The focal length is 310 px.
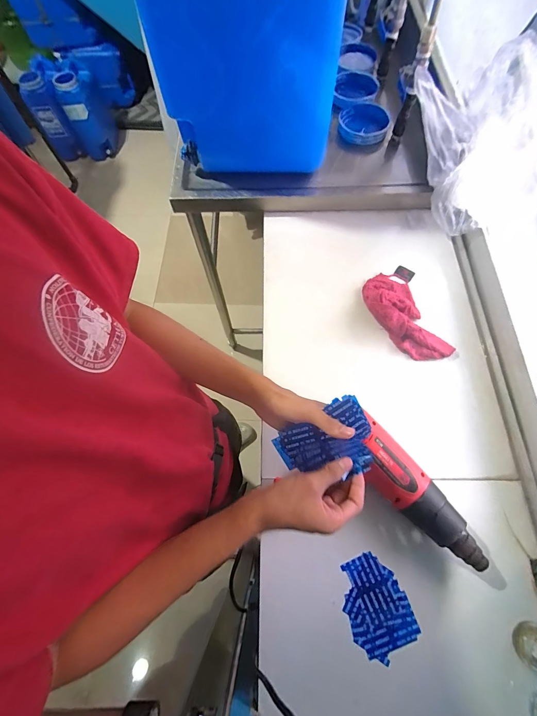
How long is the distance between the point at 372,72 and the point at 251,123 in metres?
0.51

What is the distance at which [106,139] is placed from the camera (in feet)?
6.47

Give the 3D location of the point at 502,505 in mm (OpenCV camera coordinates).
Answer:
(376, 236, 496)

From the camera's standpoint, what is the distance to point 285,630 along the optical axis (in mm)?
442

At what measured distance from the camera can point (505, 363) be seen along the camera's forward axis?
551 millimetres

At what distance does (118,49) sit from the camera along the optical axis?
197.7 cm

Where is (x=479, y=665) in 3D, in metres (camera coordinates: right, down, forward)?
(0.288, 0.422, 0.424)

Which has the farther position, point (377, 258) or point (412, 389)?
point (377, 258)

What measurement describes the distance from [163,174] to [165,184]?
2.12 inches

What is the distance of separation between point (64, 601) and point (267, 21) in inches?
31.03

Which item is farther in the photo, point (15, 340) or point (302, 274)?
point (302, 274)

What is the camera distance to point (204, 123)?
24.13 inches

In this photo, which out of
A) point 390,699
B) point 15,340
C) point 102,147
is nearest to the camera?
point 15,340

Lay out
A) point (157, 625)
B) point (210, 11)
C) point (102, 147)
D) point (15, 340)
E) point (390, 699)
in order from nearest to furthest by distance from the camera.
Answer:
point (15, 340), point (390, 699), point (210, 11), point (157, 625), point (102, 147)

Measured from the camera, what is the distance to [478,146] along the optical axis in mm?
588

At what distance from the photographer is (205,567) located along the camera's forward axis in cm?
32.1

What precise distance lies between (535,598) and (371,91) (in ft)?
3.63

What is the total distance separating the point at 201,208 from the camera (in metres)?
0.73

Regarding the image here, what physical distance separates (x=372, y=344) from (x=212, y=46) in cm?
59.1

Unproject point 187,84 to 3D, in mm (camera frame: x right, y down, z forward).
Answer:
(-147, -497, 562)

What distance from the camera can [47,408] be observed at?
20.5 centimetres

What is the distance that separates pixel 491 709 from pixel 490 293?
2.104 feet

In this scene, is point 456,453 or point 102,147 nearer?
point 456,453
